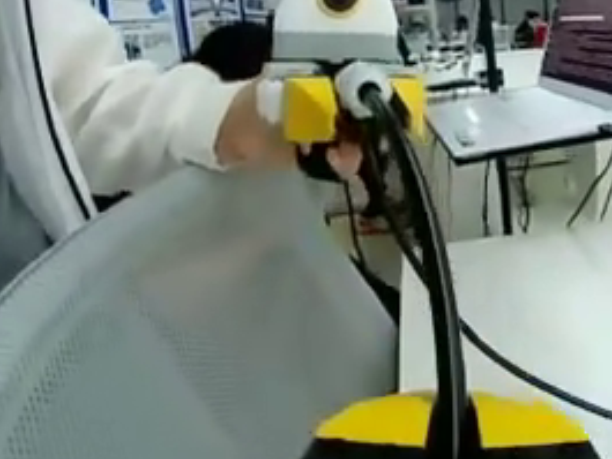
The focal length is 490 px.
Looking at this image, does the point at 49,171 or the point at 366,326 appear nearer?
the point at 49,171

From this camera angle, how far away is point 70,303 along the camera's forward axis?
0.761ft

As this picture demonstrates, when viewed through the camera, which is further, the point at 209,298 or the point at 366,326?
the point at 366,326

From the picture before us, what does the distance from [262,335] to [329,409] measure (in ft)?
0.25

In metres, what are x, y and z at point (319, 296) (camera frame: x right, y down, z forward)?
(0.010, 0.057, 0.417)

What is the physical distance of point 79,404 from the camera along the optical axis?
0.696ft

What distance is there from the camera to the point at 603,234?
548 millimetres

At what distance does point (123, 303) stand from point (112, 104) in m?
0.19

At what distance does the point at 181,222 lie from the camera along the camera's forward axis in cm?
33.1

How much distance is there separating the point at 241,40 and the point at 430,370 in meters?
0.75

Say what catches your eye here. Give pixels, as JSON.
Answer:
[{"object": "cable", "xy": [442, 312]}]

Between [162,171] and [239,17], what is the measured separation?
10.220 ft

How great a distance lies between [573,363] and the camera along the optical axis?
1.198ft

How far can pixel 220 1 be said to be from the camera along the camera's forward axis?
2887 mm

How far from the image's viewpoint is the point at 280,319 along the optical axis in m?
0.37

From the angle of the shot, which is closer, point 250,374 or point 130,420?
point 130,420

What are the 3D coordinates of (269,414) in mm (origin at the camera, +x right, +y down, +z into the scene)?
(-31, 122, 312)

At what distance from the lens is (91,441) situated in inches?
8.18
